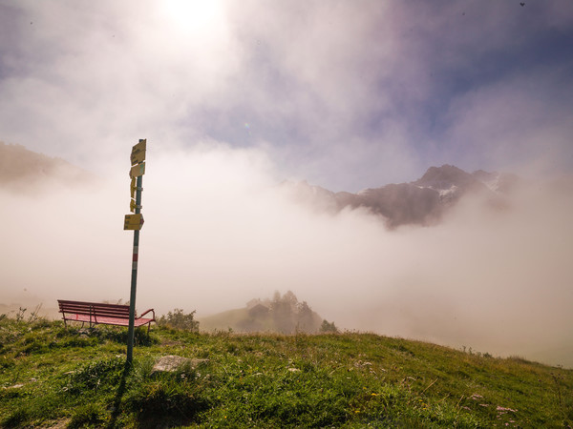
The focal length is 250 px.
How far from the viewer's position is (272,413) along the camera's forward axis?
16.9ft

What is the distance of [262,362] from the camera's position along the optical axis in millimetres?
7703

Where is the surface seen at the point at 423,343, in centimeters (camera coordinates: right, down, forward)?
(957, 904, 1780)

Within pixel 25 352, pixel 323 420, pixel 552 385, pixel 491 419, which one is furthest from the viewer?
pixel 552 385

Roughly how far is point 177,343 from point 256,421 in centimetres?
755

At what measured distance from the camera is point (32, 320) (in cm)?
1198

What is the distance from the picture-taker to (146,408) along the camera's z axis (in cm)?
516

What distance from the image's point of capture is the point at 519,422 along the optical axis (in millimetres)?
7355

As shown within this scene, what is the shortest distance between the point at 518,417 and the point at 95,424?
11.5 meters

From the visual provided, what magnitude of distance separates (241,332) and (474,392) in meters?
10.2

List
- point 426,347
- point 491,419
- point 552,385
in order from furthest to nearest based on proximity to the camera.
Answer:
point 426,347 → point 552,385 → point 491,419

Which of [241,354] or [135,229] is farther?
[241,354]

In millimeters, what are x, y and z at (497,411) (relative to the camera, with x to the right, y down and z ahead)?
(6348, 5945, 7684)

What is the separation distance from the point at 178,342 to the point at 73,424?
6.46 metres

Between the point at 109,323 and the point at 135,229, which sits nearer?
the point at 135,229

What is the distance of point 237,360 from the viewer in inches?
310

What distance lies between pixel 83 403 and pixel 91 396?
231mm

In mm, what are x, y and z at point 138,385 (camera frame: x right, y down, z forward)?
(-3297, 3830, 5695)

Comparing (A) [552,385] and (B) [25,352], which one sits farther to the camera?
(A) [552,385]

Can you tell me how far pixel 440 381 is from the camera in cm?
964

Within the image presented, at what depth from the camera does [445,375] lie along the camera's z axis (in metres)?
10.7

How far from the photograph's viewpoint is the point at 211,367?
6.74 metres

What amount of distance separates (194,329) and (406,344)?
12.7 meters
